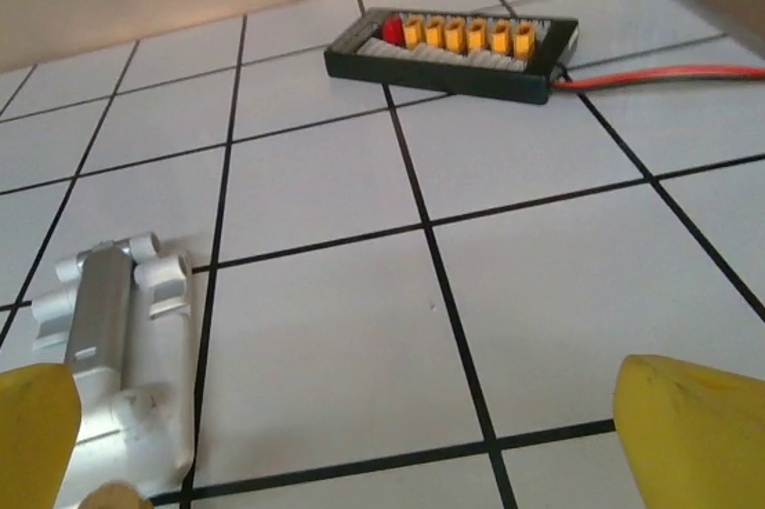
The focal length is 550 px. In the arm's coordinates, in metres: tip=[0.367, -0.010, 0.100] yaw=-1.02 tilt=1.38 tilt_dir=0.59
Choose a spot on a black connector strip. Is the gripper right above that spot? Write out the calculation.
Black connector strip: pixel (454, 53)
Where the gripper would land: below the image
Error right in the image: about 0.060 m
Error up in the image: about 0.258 m
Image right, in the arm's axes = (cos(yaw), sin(yaw)) = (cos(-1.02), sin(-1.02)) = (0.523, -0.852)
Image up, in the arm's axes = (-sin(yaw), cos(yaw)) = (0.852, 0.523)
Move = error right * image right + error up * image up = 0.060 * (0.523, -0.852) + 0.258 * (0.852, 0.523) = (0.251, 0.084) m
New position = tip + move = (0.367, -0.010) + (0.251, 0.084) = (0.618, 0.074) m
Distance to move = sqrt(0.251^2 + 0.084^2) = 0.265 m
Lined up (within 0.02 m)? 0.265 >= 0.02, so no
